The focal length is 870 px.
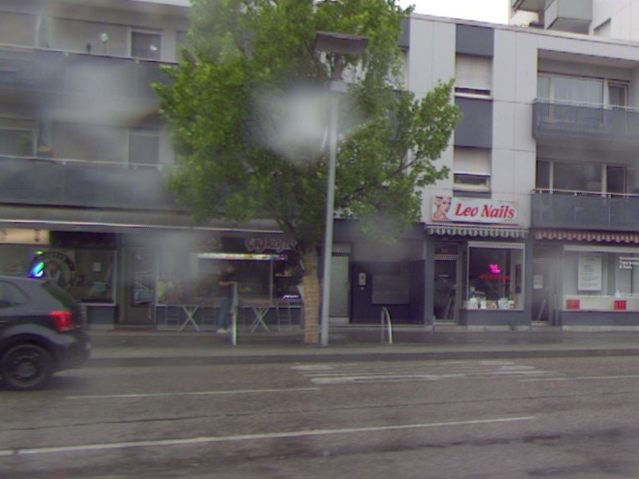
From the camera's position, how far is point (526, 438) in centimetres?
2627

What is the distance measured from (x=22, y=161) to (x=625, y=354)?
55.2 feet

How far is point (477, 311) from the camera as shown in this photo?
2655cm

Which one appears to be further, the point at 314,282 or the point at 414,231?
the point at 414,231

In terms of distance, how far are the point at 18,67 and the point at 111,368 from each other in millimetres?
14757

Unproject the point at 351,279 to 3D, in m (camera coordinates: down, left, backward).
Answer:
(1.23, -1.12, -28.47)

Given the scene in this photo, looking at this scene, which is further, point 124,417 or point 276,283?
point 276,283

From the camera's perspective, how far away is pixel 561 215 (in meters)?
26.9

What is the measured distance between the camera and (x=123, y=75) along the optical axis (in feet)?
82.6

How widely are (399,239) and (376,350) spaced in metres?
14.6

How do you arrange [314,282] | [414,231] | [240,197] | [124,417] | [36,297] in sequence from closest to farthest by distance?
[124,417]
[36,297]
[240,197]
[314,282]
[414,231]

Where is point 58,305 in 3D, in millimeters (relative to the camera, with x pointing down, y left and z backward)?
(833, 3216, -12227)

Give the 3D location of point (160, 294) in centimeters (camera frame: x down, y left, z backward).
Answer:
(148, 415, -2544)

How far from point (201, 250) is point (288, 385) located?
814 inches

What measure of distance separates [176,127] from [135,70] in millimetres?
4465

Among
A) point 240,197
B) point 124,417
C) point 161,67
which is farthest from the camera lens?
point 161,67

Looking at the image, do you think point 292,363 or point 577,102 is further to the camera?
point 577,102

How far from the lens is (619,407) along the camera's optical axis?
351 inches

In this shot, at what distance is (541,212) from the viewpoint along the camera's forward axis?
26.5 m

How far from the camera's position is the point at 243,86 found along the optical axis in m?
18.5

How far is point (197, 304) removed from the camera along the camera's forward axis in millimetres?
25549

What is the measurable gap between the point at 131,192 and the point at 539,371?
1609cm

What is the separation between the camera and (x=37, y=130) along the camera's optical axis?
24.9 metres
